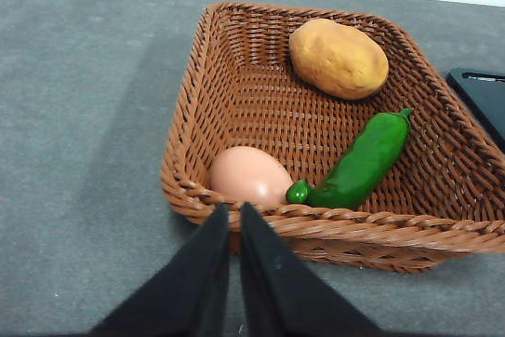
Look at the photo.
Taking horizontal pixel position as a number rising toward the right, does the egg @ column 249, row 176 score lower than the potato? Answer in JSON. Answer: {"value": "yes"}
Does nudging the egg @ column 249, row 176 toward the right edge of the picture mean closing in on the green pepper @ column 361, row 162 sideways? Answer in JSON. Answer: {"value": "yes"}
After exchanging the positions of the egg @ column 249, row 176 and the potato, would the camera see the potato as the nearer of the two? Answer in JSON. Answer: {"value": "yes"}
